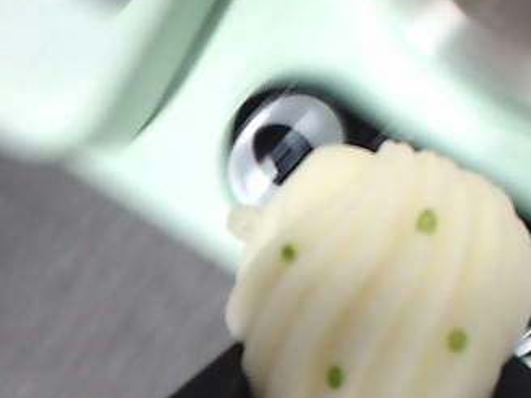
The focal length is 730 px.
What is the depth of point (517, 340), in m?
0.106
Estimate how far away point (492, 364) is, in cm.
10.5
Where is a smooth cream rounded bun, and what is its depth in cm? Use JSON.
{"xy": [384, 298], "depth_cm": 10.1}
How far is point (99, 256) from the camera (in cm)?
31.2
